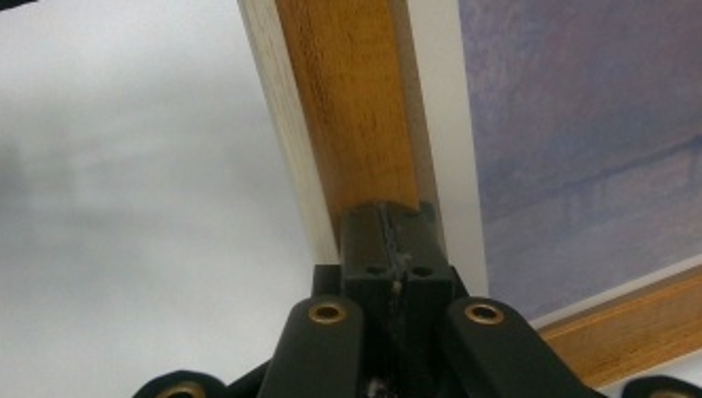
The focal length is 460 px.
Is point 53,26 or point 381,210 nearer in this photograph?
point 381,210

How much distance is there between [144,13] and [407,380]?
39.0 cm

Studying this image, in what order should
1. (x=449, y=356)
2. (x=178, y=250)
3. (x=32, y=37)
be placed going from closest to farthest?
(x=449, y=356)
(x=178, y=250)
(x=32, y=37)

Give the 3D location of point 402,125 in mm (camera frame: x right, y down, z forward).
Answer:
(12, -16, 105)

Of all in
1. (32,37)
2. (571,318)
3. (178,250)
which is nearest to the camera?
(571,318)

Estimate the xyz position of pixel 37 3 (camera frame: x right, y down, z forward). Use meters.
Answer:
(-0.281, -0.175, 0.405)

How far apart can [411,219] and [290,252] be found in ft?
0.389

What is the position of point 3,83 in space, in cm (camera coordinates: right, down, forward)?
(-25.2, -8.3, 32.4)

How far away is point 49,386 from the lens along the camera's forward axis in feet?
0.575

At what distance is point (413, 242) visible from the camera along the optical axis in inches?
3.52

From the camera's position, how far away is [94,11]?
386 mm

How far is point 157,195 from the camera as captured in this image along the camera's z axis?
239mm

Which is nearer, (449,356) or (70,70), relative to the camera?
(449,356)

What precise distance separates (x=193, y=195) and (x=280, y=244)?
5.9 cm

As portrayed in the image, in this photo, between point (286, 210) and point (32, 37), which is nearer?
point (286, 210)

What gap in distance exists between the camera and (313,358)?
6.1cm

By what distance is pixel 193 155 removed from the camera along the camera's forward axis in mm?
258

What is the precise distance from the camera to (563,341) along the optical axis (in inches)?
6.48

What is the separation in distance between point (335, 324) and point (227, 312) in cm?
13.6

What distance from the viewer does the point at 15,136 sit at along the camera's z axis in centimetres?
28.2

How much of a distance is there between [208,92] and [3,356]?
184mm

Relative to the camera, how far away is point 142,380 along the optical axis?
174 mm

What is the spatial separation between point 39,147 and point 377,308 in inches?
11.05
